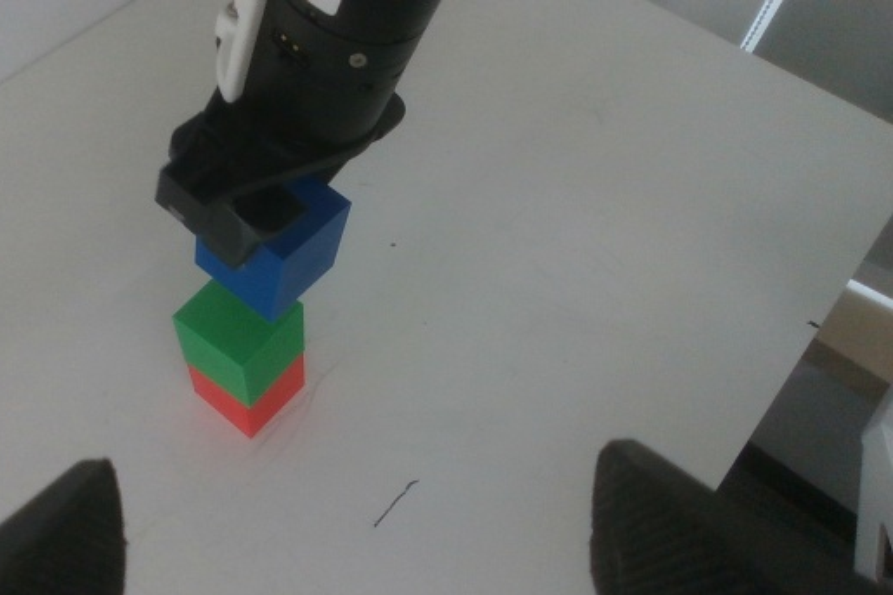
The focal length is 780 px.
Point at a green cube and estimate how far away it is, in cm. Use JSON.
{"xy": [240, 347], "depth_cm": 41.0}
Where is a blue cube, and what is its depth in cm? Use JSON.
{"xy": [290, 261], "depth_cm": 33.5}
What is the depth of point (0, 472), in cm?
49.1
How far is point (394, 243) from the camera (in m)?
0.580
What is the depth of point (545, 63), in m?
0.679
